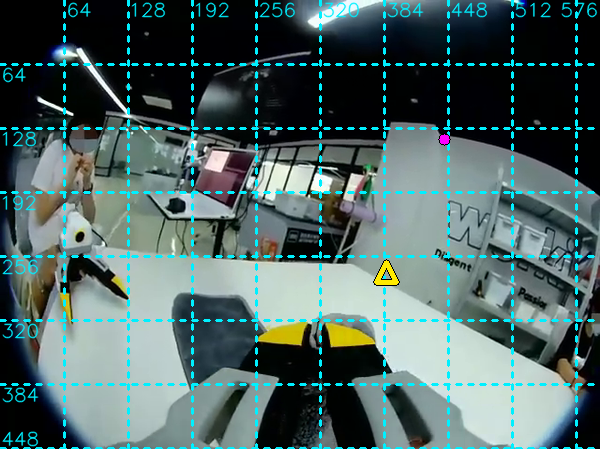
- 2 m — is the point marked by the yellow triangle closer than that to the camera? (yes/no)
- No.
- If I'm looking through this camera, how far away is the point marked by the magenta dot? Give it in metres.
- 2.04 m.
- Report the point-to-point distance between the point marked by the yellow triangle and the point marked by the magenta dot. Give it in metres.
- 2.02 m.
